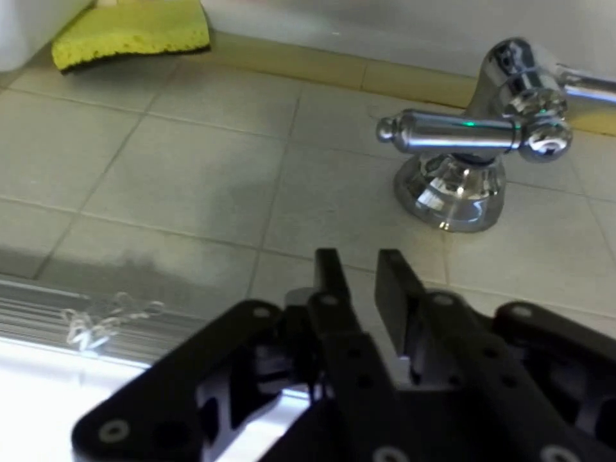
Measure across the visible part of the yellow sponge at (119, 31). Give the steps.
Real size ≈ 11.2 cm
Opposite edges: (53, 42), (205, 19)
Size in the image = √((205 − 53)² + (42 − 19)²) = 154 px
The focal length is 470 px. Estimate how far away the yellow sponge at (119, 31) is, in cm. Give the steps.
Depth = focal length × real size / size in the image = 470 × 11.2 / 154 = 34.2 cm
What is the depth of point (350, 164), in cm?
33.6
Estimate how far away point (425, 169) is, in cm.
30.0
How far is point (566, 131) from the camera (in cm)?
20.6
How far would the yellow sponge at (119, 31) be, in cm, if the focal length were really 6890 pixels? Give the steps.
Depth = focal length × real size / size in the image = 6890 × 11.2 / 154 = 501.1 cm
